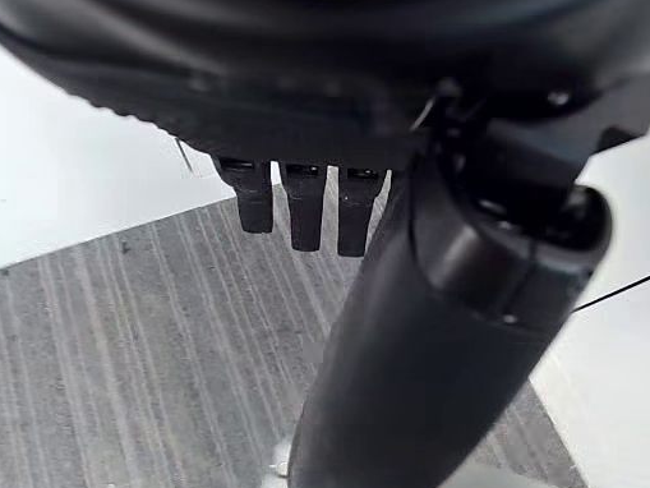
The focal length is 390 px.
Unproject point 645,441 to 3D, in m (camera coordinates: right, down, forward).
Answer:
(0.403, 0.248, 0.447)

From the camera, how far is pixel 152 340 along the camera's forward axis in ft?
2.207

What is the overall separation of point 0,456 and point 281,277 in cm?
48.6

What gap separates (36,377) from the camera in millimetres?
658

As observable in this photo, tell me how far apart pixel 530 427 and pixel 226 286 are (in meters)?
0.565

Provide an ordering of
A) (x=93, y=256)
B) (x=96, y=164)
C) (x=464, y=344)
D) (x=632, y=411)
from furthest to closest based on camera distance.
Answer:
(x=93, y=256)
(x=96, y=164)
(x=632, y=411)
(x=464, y=344)

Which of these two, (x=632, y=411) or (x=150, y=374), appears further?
(x=150, y=374)

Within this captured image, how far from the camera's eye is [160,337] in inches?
26.53

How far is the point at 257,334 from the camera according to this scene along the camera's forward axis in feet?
2.189

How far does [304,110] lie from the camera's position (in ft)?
0.192

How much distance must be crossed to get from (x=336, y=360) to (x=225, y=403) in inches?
24.37

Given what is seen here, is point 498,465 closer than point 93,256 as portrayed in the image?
Yes

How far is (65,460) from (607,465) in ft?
2.643

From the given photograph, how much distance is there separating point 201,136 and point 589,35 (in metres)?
0.060

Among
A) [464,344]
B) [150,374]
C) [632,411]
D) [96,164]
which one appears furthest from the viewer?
[150,374]

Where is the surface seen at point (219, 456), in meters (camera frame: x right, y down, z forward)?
(-0.159, 0.323, 0.601)

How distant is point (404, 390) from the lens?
0.067 m

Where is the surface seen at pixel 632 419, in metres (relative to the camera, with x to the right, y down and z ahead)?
(0.391, 0.223, 0.455)

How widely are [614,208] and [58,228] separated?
0.785 m

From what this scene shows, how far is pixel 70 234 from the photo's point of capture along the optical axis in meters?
0.702

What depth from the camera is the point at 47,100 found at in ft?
1.524

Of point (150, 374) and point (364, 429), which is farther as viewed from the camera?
point (150, 374)

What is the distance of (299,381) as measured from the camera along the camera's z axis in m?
0.636
